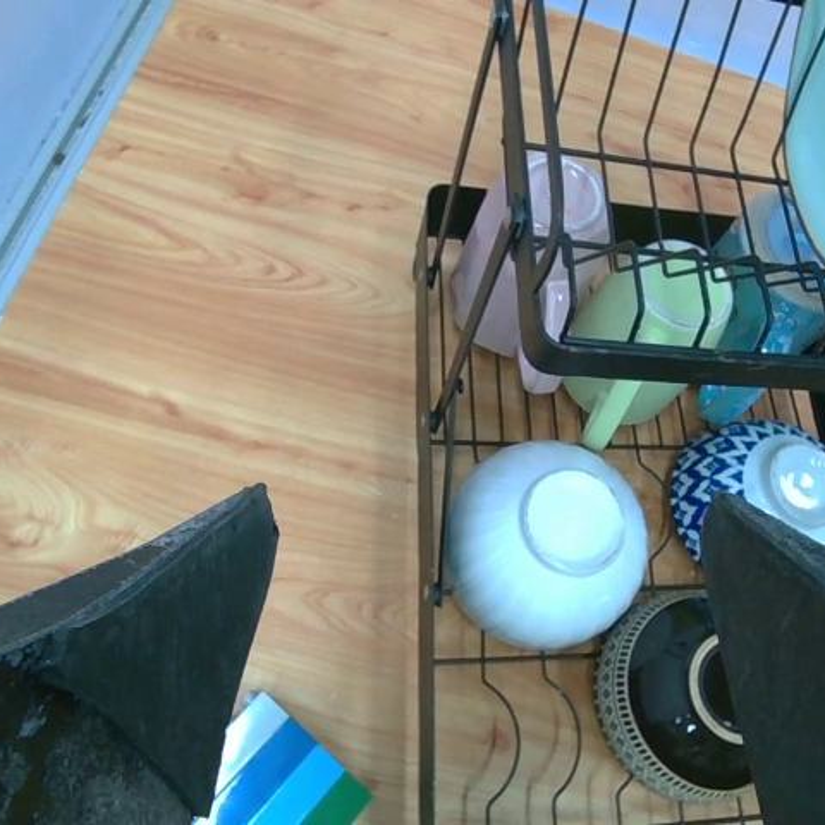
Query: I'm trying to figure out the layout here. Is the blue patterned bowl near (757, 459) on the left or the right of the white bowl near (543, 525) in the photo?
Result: right
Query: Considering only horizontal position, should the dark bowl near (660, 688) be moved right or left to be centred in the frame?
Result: left
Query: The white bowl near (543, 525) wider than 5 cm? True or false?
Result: true
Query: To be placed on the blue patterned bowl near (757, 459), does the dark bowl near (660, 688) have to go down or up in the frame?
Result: up
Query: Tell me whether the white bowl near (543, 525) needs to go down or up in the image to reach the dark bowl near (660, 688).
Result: down
